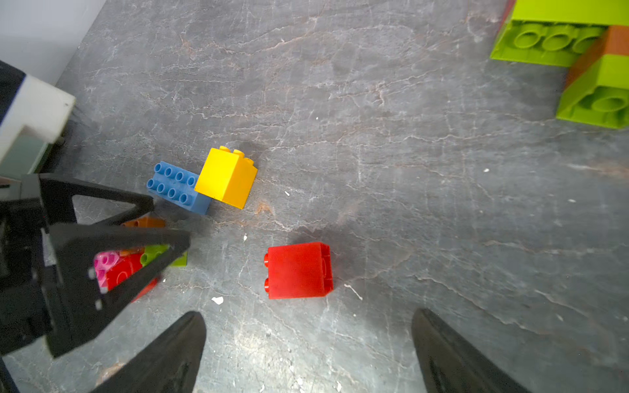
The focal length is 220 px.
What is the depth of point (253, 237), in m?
0.195
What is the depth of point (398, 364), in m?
0.142
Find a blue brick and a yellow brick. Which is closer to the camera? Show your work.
Blue brick: at (171, 184), depth ≈ 21.4 cm
Yellow brick: at (228, 172), depth ≈ 18.1 cm
Comparison: 18.1 < 21.4
Closer: yellow brick
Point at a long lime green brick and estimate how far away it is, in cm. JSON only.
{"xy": [549, 30], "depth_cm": 14.7}
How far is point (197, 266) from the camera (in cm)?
20.5
